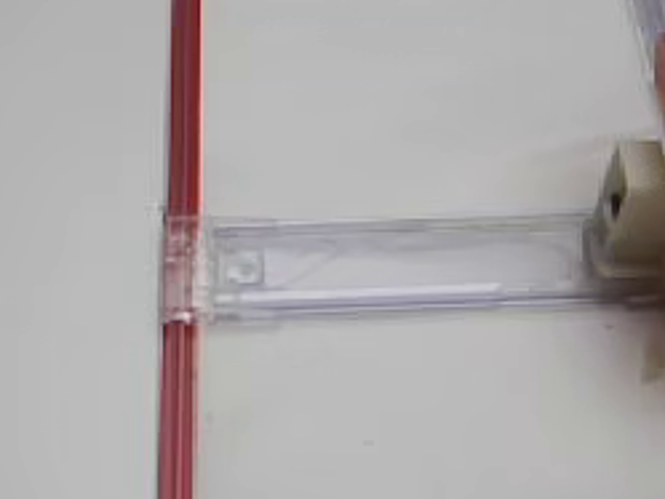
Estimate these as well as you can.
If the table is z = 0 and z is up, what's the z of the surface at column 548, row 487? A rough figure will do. about 0 centimetres
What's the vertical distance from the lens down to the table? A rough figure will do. about 33 centimetres
